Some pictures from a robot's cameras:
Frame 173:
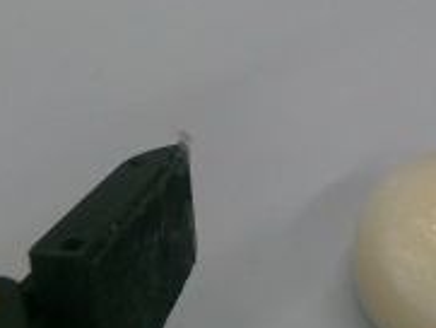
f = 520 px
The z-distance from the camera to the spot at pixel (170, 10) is 263 millimetres.
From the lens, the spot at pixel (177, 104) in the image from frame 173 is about 229 millimetres away.
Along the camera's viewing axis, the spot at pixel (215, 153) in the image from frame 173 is 213 millimetres out.
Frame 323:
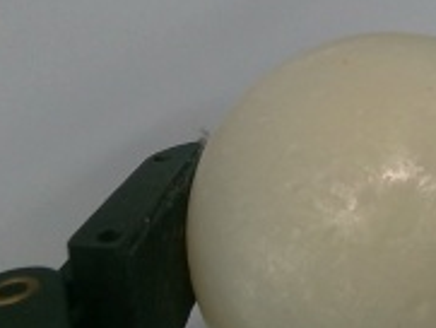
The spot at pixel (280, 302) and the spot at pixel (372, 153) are 23 millimetres apart.
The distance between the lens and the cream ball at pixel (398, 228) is 64 millimetres.
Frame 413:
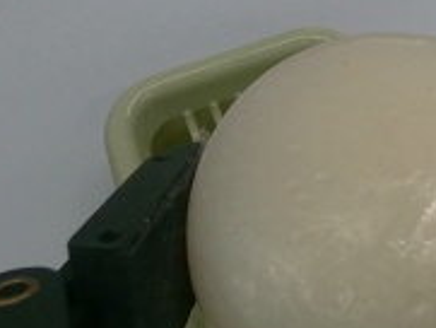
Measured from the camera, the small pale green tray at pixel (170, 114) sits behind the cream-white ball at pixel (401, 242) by 106 millimetres.
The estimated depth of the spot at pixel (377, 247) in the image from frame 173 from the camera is 153 millimetres.
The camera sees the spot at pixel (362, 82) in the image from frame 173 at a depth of 227 millimetres.
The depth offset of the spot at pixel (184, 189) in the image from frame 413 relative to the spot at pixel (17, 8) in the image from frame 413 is -145 millimetres.
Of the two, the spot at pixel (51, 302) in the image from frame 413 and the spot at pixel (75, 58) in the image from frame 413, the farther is the spot at pixel (75, 58) in the image from frame 413.
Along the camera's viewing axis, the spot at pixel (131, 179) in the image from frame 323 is 88 millimetres out.
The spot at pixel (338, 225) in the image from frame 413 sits 66 millimetres from the camera.
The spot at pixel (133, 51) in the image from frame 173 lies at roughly 249 millimetres from the camera.
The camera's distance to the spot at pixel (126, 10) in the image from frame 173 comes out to 264 millimetres.
